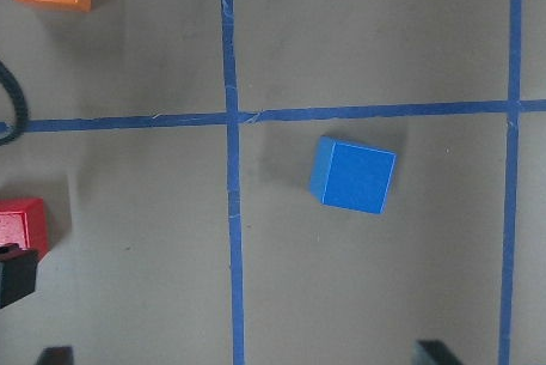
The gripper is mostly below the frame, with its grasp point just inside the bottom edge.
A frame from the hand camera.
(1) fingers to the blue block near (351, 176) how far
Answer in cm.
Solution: 28.6 centimeters in a straight line.
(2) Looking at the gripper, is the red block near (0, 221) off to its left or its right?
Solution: The red block near (0, 221)? left.
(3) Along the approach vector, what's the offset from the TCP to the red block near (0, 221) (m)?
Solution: About 0.264 meters along the axis.
